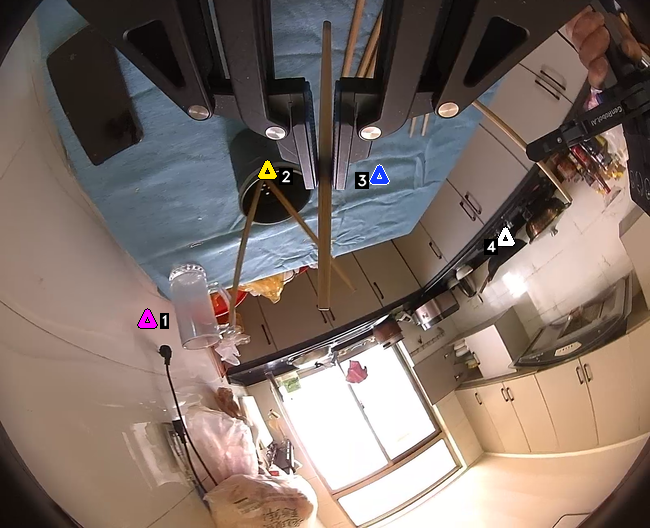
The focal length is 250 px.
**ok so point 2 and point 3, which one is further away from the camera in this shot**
Point 3.

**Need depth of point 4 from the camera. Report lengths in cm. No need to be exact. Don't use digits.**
One hundred nineteen centimetres.

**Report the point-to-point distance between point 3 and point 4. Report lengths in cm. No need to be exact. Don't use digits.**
One hundred eighteen centimetres.

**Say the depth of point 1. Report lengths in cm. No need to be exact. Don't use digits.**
Fifty-two centimetres.

